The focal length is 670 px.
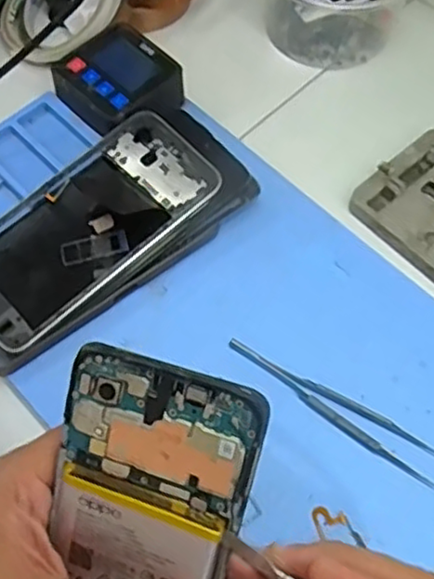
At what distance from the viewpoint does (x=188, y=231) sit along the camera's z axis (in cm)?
40.9

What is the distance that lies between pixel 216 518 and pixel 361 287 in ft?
0.709

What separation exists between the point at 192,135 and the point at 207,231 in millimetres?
64

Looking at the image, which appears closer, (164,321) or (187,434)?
(187,434)

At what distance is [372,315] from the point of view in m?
0.410

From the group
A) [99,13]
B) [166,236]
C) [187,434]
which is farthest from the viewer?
[99,13]

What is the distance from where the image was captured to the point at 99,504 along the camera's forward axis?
0.250m

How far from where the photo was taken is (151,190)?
1.342ft

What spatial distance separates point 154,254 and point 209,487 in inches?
7.53

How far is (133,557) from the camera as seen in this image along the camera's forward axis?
0.817ft

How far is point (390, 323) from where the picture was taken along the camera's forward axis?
16.02 inches

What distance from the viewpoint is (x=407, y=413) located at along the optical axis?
0.380m

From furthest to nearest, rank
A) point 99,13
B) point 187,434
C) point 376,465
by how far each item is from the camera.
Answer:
1. point 99,13
2. point 376,465
3. point 187,434

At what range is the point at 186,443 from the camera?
0.235 metres

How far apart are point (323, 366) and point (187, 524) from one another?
17.3 centimetres

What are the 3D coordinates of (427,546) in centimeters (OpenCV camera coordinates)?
(10.6, 13.0, 34.6)

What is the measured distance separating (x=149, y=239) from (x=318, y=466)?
0.160 meters

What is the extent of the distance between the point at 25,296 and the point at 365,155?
0.247 m

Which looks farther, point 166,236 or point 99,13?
point 99,13

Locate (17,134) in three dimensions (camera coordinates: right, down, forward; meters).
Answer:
(-0.137, -0.106, 0.454)

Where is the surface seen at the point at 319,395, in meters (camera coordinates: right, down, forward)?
(0.057, 0.059, 0.376)

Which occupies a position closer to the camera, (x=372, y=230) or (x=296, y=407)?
(x=296, y=407)

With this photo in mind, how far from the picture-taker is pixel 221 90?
492 mm
